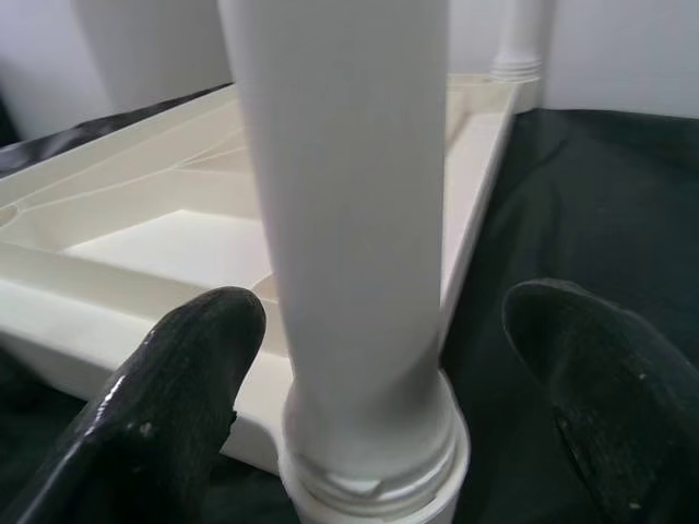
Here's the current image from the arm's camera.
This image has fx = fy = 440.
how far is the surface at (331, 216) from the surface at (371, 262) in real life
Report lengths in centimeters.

0.9 centimeters

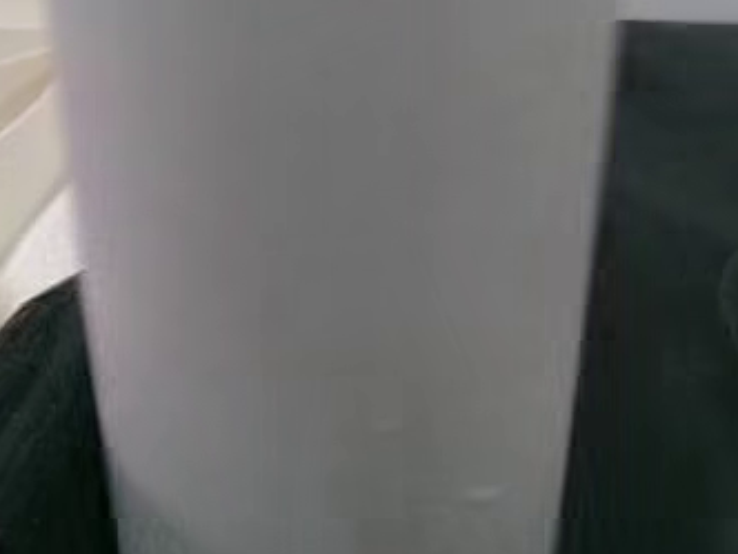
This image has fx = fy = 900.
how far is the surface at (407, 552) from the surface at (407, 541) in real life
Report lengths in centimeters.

0.1 centimeters

